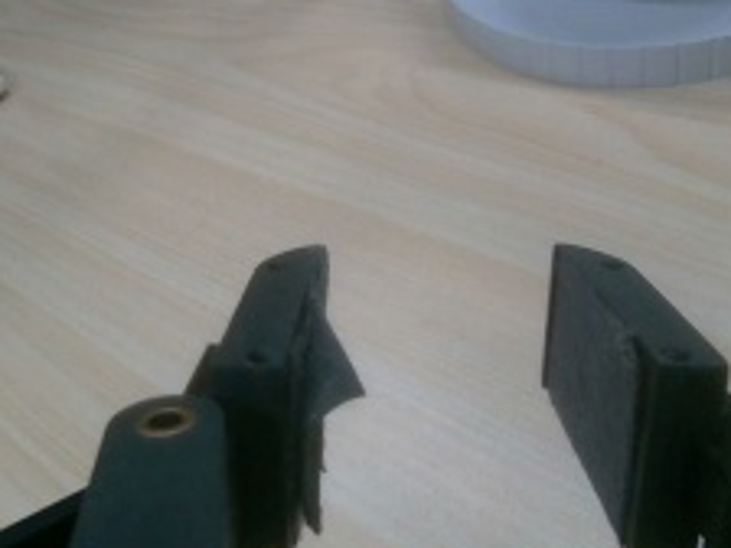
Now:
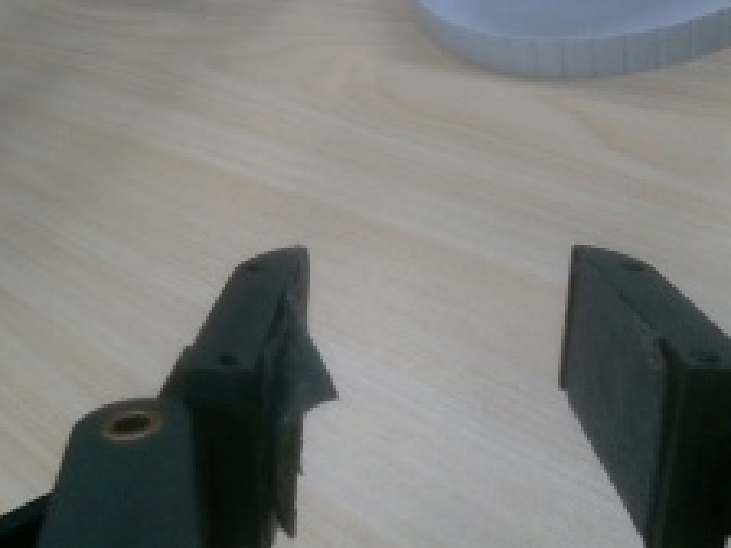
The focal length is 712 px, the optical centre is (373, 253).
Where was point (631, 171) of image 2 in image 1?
[687, 185]
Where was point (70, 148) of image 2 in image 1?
[84, 145]
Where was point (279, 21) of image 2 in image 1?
[305, 22]
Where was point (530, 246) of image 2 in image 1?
hidden
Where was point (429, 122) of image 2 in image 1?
[468, 128]
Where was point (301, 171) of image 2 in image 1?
[332, 175]
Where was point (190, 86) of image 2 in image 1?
[213, 85]
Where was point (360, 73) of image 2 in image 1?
[393, 77]
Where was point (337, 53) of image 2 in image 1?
[368, 56]
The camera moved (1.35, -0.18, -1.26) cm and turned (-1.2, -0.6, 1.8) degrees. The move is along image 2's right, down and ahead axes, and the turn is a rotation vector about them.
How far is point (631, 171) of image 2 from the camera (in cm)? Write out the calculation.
In image 1: (687, 185)
Lens distortion: small
Corrected for the turn = (687, 185) rotated by (1.2, 0.6, -1.8) degrees = (694, 160)
Disparity in x = 694 − 631 = 63 px
Pixels from centre = 694 − 373 = 321 px
Depth = (focal length × move right − pixels from centre × move ahead) / disparity = (712 × 1.35 − 321 × (-1.26)) / 63 = (961.2 − (-404.46)) / 63 = 1365.66 / 63 = 21.7 cm
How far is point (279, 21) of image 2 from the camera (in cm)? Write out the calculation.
In image 1: (305, 22)
Lens distortion: small
Corrected for the turn = (305, 22) rotated by (1.2, 0.6, -1.8) degrees = (305, 8)
Disparity in x = 305 − 279 = 26 px
Pixels from centre = 305 − 373 = -68 px
Depth = (focal length × move right − pixels from centre × move ahead) / disparity = (712 × 1.35 − (-68) × (-1.26)) / 26 = (961.2 − 85.68) / 26 = 875.52 / 26 = 33.7 cm
